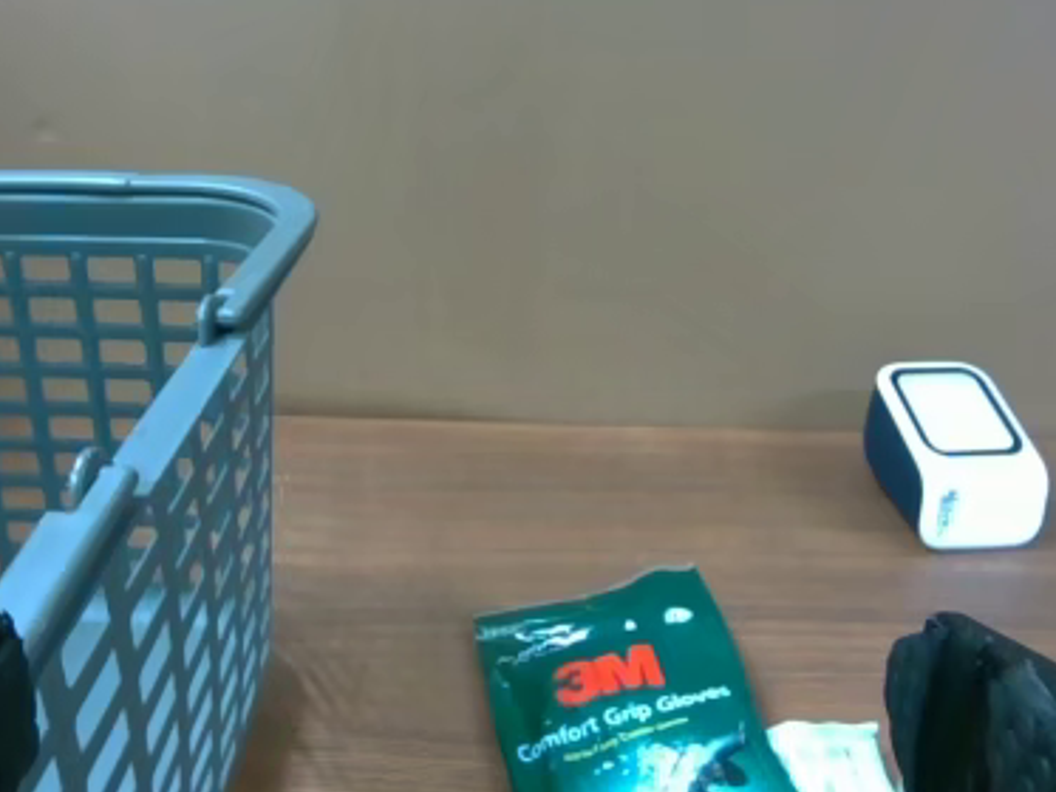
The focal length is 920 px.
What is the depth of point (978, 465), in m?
0.618
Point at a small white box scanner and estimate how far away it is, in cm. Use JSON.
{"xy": [947, 448], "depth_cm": 62.9}
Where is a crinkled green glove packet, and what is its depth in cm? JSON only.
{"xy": [638, 759], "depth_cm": 43.8}
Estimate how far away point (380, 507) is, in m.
0.678
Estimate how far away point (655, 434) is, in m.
0.766
